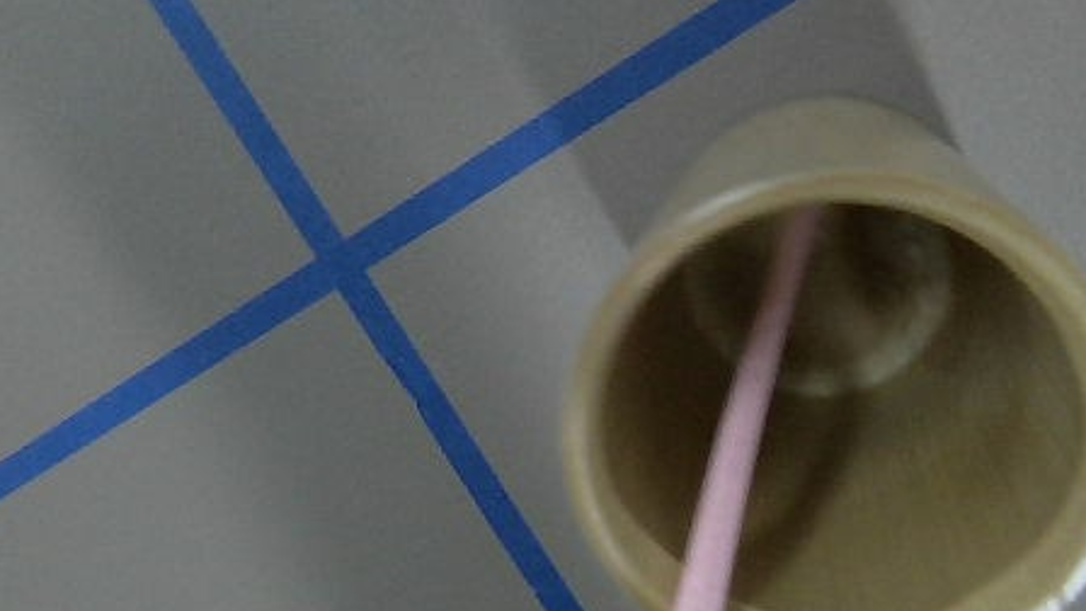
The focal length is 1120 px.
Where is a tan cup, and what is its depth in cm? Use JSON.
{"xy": [941, 318], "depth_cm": 26.8}
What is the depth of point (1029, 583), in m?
0.172
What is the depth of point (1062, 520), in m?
0.173
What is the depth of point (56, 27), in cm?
30.8
